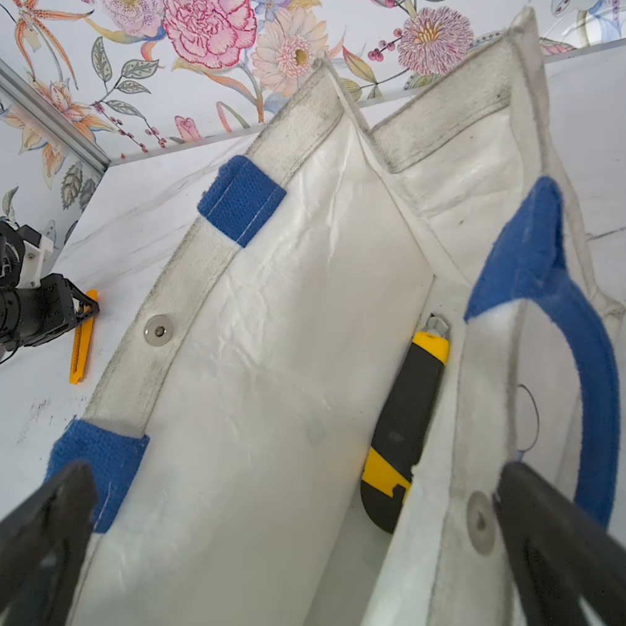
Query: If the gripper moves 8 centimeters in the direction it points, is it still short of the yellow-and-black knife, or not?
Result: yes
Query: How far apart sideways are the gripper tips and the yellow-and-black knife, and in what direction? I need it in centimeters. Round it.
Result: 8 right
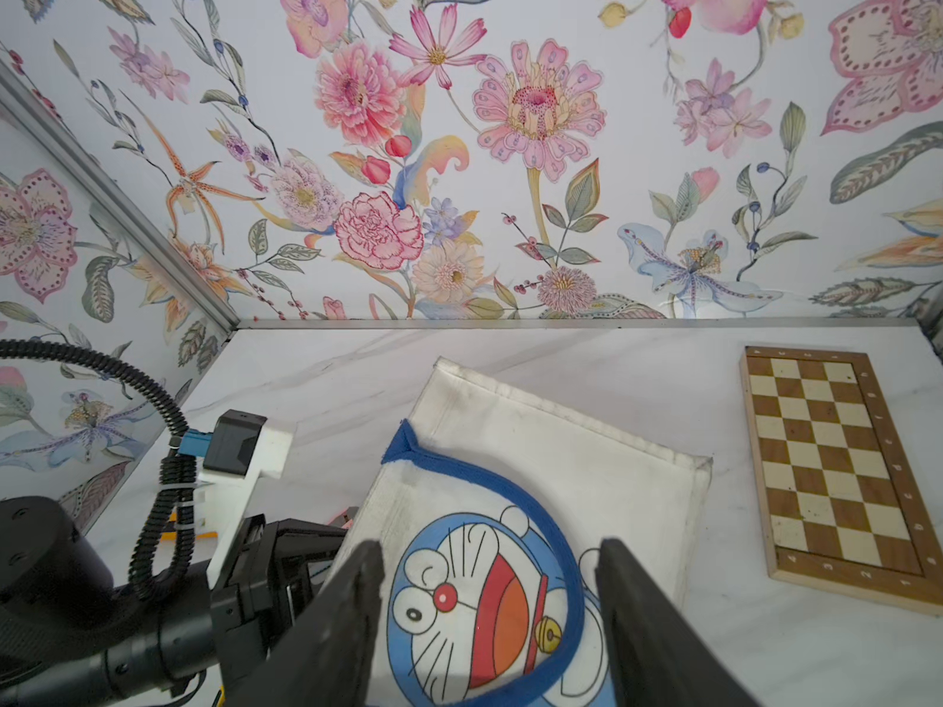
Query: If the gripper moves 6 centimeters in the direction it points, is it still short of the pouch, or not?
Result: yes
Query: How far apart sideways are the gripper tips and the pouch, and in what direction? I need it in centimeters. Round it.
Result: 4 right
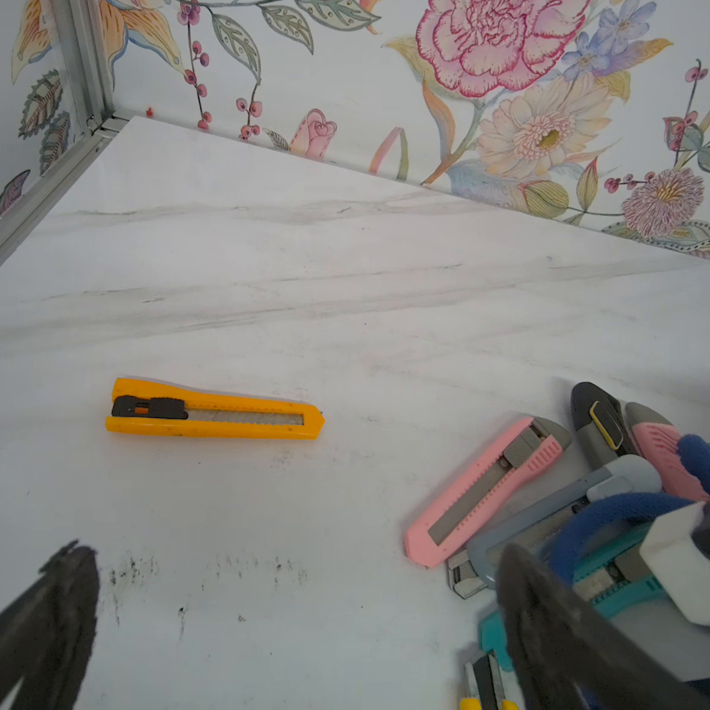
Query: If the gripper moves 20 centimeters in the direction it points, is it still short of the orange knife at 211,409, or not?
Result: no
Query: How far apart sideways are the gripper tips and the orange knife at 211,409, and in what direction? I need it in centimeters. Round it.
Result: 6 left
